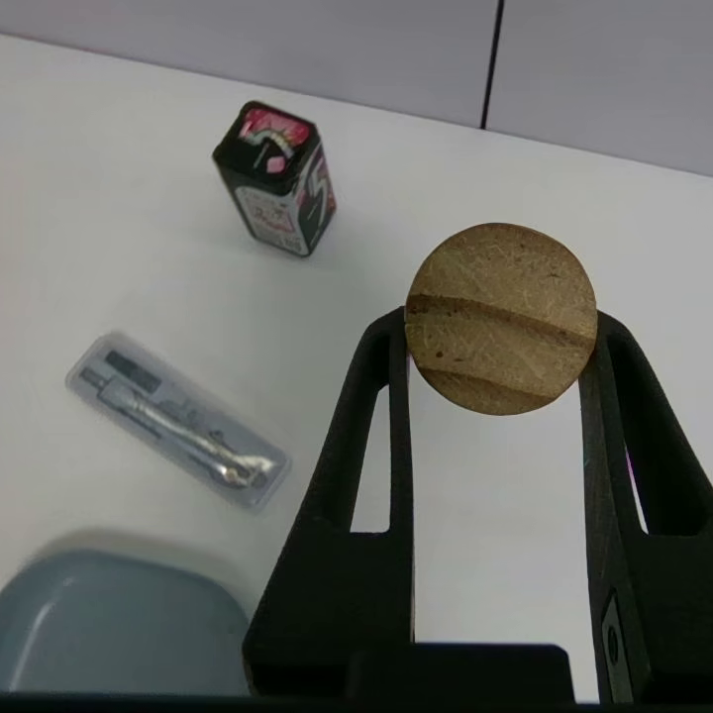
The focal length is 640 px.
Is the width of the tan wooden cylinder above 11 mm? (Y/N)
Y
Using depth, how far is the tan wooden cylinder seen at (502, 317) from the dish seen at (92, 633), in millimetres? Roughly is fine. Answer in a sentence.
The actual distance between the tan wooden cylinder and the dish is close to 320 mm.
